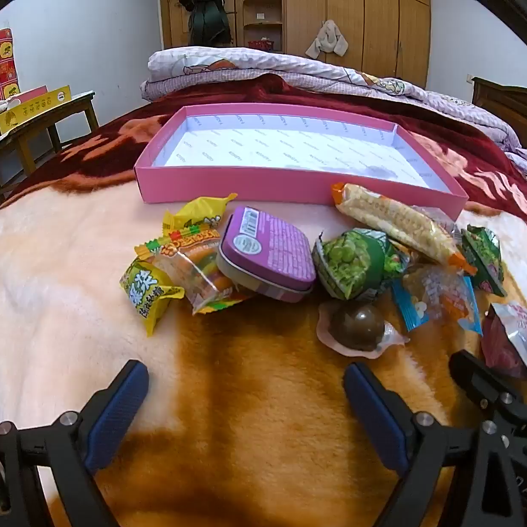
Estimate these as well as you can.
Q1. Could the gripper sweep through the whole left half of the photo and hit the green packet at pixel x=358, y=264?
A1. No

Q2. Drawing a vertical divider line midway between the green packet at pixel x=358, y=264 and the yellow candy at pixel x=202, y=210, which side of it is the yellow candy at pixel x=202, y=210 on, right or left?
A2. Left

